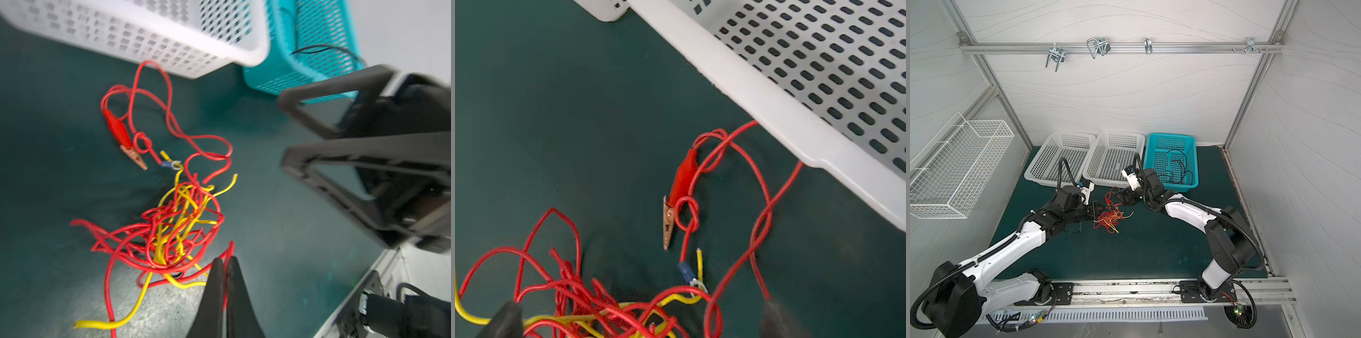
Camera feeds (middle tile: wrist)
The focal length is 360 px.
the surface at [858, 116] z-depth (centimetres):
24.9
the red alligator clip seen at [682, 177] depth value (centimetres):
26.2
the surface at [677, 222] camera distance (centimetres):
25.8
